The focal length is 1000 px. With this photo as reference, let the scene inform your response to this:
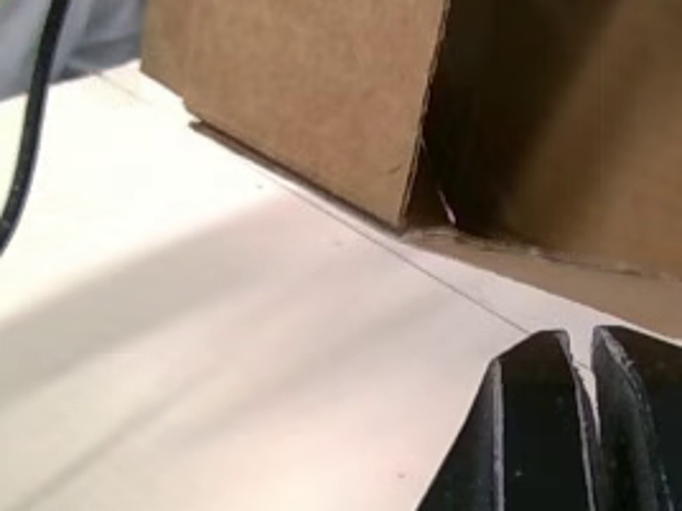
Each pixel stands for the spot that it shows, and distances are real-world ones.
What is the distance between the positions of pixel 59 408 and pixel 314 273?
113 millimetres

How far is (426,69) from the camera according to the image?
11.5 cm

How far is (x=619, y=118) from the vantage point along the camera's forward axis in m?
0.143

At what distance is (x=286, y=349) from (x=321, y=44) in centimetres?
26.7

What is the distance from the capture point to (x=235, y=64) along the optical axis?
0.499ft

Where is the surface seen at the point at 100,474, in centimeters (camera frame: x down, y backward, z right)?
(7.4, -35.3, -8.1)

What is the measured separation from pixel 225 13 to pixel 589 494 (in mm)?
108

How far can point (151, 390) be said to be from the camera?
0.388 m

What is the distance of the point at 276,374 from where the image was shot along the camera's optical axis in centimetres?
37.9

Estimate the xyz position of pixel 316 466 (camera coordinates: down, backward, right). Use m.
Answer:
(0.069, -0.332, -0.008)

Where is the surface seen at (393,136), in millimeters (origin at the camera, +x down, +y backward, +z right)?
(-14, -120, 6)

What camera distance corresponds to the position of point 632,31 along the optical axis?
0.461 feet

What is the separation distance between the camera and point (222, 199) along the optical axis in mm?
505

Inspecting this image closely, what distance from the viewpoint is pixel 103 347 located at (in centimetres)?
41.8

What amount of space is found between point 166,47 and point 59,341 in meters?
0.276

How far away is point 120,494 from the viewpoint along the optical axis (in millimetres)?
342
